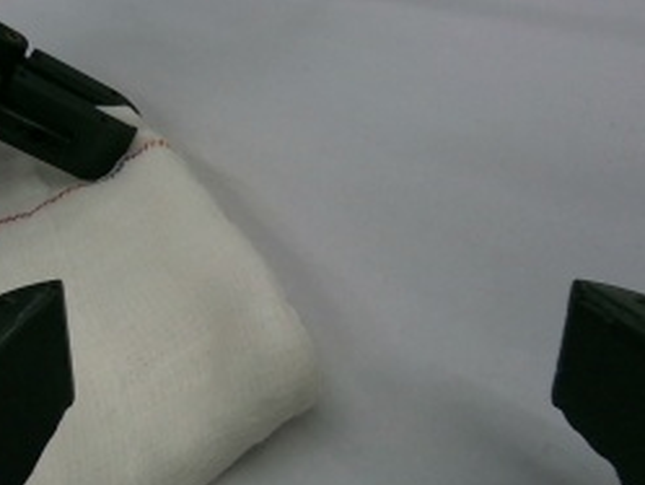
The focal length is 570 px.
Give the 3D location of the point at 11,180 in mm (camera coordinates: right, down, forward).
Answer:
(-108, -22, 186)

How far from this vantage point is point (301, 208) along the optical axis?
173 mm

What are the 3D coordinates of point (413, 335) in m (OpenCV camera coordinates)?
(0.022, 0.023, 0.141)

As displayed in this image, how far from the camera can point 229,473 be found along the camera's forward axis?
128mm

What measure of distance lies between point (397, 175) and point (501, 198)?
0.099ft

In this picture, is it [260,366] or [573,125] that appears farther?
[573,125]

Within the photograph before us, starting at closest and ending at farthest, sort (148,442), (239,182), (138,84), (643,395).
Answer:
(643,395) < (148,442) < (239,182) < (138,84)

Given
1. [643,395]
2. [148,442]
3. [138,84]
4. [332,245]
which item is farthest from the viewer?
[138,84]

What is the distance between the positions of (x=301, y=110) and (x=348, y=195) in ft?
0.148

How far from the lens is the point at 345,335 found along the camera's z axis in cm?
14.4

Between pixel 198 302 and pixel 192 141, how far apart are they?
0.084 metres

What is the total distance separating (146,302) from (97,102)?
0.080 meters

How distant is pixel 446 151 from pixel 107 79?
0.150 meters

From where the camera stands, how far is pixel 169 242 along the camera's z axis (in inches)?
5.96

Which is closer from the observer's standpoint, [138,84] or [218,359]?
[218,359]

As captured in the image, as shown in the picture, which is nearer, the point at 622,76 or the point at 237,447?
the point at 237,447

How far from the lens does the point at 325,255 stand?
161mm

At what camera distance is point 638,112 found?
0.171 m

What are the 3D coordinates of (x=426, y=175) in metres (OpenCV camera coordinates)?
(0.030, -0.020, 0.172)

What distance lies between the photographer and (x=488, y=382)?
0.132 m

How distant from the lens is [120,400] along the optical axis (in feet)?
0.405

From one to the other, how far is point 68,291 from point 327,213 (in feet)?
0.254

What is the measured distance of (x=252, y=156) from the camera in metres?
0.190
